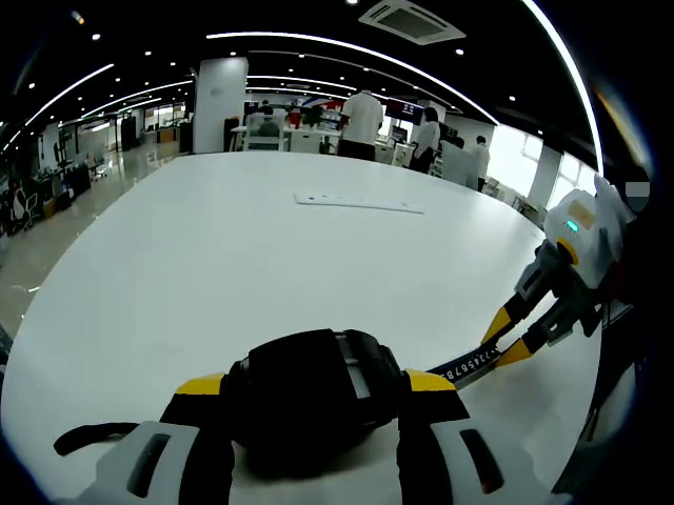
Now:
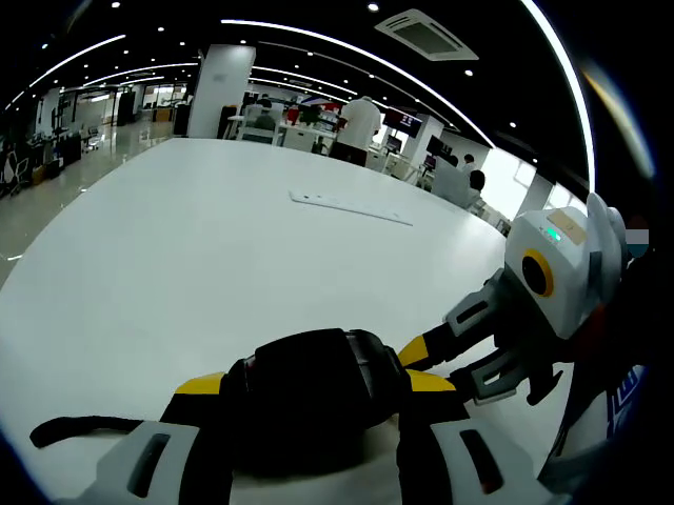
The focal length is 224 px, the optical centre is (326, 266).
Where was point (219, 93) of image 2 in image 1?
[219, 106]
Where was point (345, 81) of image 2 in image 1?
[342, 78]
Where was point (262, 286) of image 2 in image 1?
[275, 291]
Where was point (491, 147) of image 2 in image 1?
[495, 124]
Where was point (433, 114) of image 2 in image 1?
[433, 98]
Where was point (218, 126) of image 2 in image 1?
[223, 139]
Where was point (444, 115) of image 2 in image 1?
[445, 98]
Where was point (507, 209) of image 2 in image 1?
[520, 187]
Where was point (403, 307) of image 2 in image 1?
[420, 298]
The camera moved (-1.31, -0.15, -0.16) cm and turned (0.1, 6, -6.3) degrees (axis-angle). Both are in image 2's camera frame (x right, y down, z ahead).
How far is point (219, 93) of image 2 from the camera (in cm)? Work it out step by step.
Match in image 1: (219, 106)
Lens distortion: too large to triangulate
Estimated depth ≈ 339.6 cm
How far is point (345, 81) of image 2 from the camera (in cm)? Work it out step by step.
Match in image 1: (342, 78)
Lens distortion: too large to triangulate
Estimated depth ≈ 474.5 cm
